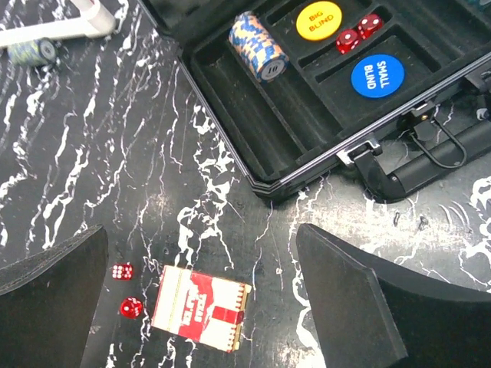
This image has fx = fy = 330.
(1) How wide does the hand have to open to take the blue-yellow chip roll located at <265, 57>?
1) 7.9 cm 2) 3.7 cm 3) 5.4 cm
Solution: 2
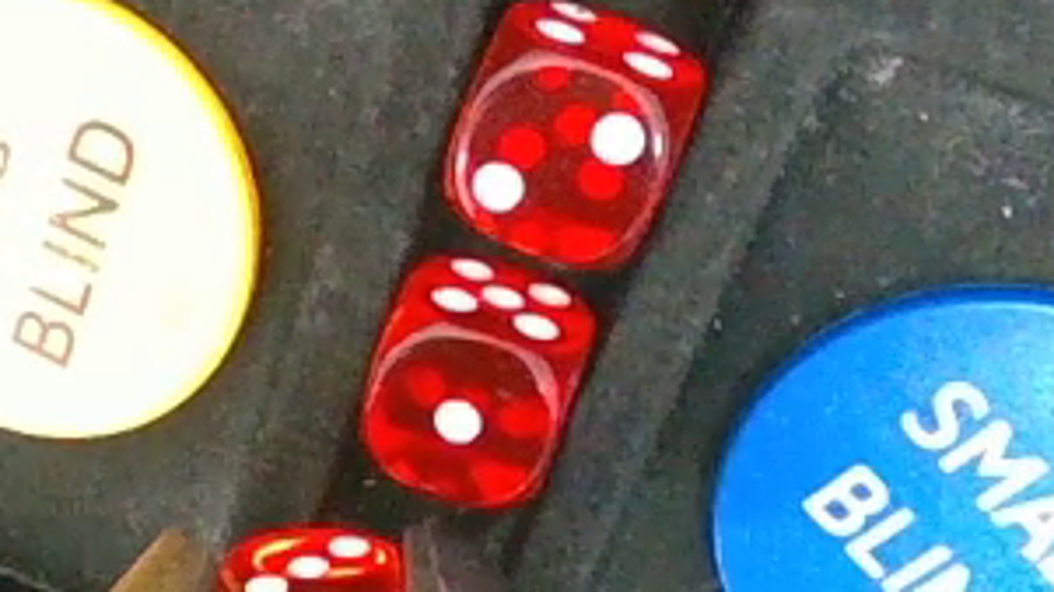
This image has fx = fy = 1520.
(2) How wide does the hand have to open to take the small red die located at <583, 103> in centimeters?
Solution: 1.7 cm
